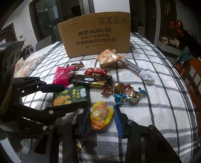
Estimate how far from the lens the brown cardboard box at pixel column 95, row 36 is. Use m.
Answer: approx. 0.206 m
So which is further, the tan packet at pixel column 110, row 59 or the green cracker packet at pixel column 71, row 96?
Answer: the tan packet
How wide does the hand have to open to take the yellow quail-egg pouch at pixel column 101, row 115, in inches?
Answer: approx. 1.3 in
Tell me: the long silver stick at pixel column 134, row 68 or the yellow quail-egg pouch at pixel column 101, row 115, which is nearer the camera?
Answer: the yellow quail-egg pouch
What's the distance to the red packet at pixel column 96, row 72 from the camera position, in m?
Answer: approx. 0.171 m
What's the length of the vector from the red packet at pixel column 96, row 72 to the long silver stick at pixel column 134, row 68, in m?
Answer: approx. 0.092 m
